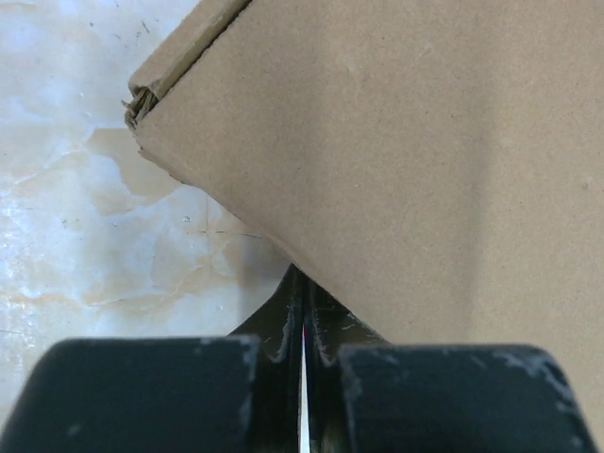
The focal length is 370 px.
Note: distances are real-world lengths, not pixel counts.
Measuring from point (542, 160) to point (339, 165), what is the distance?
0.06m

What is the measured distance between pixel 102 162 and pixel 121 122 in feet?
0.05

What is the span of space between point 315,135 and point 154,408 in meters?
0.09

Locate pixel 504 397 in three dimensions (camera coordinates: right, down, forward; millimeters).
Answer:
(17, 14, 31)

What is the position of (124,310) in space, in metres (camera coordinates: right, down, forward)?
(-0.067, 0.031, 0.134)

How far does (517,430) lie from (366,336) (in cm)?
5.2

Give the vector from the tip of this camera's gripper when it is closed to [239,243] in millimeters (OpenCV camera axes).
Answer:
(-27, -13, -4)

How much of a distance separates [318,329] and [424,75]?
75 millimetres

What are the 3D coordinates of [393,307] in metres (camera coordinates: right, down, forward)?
(0.026, 0.025, 0.113)

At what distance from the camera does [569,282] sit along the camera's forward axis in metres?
0.12

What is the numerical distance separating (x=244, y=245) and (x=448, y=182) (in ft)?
0.26

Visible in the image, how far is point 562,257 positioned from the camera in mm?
115

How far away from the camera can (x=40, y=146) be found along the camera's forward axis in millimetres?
121

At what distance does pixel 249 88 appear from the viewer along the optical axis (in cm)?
10.0

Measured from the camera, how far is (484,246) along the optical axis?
0.11 m

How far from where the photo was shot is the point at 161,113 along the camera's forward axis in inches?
4.02

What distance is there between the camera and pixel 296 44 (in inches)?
3.83

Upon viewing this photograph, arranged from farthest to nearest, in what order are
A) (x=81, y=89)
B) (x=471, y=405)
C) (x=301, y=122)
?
(x=81, y=89), (x=301, y=122), (x=471, y=405)

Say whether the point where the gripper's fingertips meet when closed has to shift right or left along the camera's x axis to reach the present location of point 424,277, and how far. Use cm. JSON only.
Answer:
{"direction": "right", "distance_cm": 3.4}

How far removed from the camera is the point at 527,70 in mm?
109

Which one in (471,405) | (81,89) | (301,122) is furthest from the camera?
(81,89)

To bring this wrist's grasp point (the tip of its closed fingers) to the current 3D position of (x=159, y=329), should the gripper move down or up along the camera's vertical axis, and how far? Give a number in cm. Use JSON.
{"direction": "down", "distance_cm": 2.0}

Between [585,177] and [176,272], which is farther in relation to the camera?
[176,272]

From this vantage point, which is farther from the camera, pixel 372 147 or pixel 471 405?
pixel 372 147

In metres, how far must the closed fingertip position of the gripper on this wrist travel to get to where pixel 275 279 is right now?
0.01

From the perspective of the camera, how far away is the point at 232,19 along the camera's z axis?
0.317 feet

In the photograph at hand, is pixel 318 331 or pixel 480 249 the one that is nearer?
pixel 318 331
